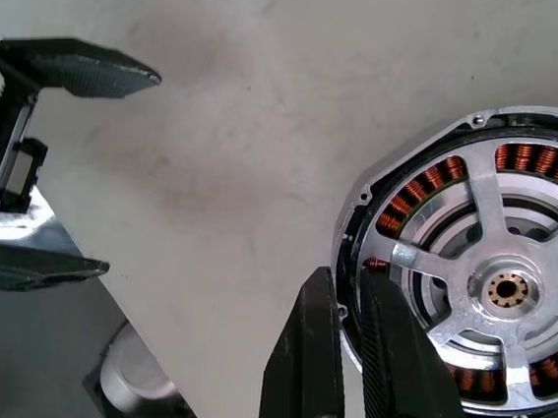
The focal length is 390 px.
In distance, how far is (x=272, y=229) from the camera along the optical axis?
6.73 inches

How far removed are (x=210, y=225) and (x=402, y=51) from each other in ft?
0.36

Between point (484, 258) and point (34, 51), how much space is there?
0.17 metres

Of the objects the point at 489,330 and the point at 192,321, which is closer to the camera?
the point at 489,330

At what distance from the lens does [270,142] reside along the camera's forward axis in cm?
17.1

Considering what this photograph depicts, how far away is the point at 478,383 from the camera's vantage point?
109 mm

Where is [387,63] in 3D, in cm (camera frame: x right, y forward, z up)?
(4.1, 14.6, 5.5)

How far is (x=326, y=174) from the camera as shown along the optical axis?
0.525 ft

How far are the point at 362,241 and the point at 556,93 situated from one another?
84 millimetres

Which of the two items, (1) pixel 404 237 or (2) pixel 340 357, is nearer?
(2) pixel 340 357

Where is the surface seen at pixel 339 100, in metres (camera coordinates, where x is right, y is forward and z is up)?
(0.024, 0.156, 0.043)

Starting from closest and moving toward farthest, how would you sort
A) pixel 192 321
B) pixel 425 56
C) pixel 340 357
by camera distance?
pixel 340 357 < pixel 425 56 < pixel 192 321

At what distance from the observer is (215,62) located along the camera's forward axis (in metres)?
0.18

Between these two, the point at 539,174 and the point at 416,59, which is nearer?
the point at 539,174

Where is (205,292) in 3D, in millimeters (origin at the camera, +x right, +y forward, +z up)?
(-35, 187, -40)

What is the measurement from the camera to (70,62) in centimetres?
14.4

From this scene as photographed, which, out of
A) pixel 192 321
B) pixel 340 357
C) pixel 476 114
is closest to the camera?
pixel 340 357

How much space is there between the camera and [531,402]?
0.340 ft

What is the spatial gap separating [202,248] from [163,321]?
0.159ft

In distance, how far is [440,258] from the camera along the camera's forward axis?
108mm

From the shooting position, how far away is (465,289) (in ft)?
0.34

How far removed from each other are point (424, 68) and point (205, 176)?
10.6 centimetres

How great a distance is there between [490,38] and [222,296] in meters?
0.15
